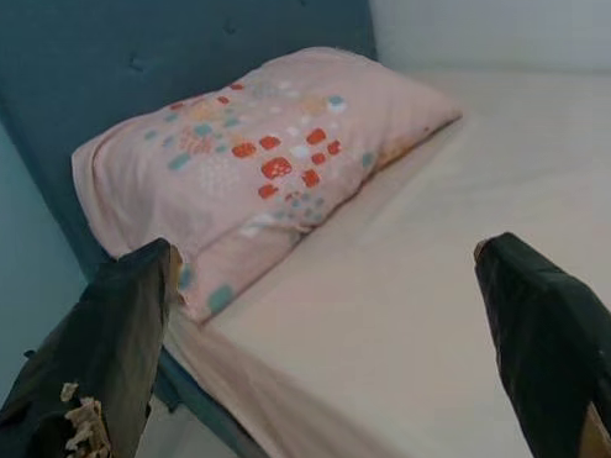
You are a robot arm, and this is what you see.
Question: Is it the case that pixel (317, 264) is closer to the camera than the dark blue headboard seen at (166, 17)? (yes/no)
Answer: Yes

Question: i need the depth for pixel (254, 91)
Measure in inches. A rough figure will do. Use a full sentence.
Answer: From the lens, pixel (254, 91) is about 34 in away.

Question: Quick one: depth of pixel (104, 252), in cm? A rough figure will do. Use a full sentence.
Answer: Pixel (104, 252) lies at roughly 88 cm from the camera.

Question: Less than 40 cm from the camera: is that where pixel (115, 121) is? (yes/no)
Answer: No

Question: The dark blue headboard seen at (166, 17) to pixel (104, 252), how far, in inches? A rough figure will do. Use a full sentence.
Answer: The vector from the dark blue headboard seen at (166, 17) to pixel (104, 252) has a length of 17 in.

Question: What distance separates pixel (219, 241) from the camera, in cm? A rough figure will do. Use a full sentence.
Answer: The estimated depth of pixel (219, 241) from the camera is 68 cm.

